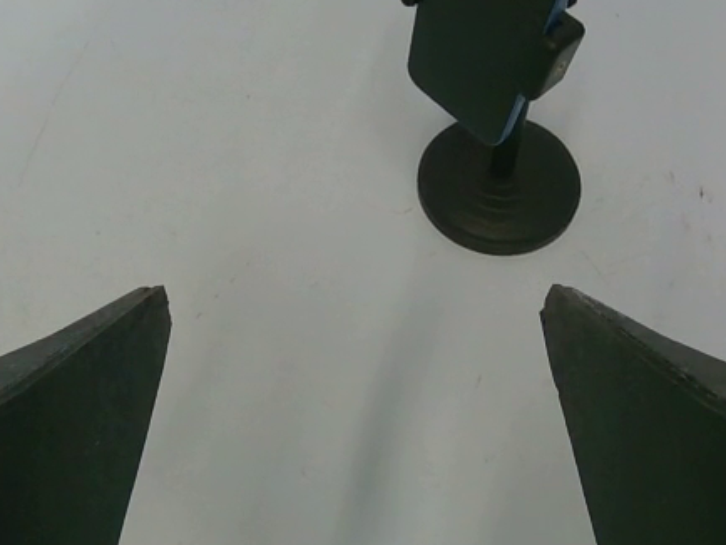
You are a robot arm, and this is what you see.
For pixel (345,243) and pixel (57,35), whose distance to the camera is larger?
pixel (57,35)

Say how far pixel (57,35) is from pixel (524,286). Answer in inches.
17.3

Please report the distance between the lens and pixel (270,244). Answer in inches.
17.5

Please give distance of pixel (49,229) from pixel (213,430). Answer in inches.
7.6

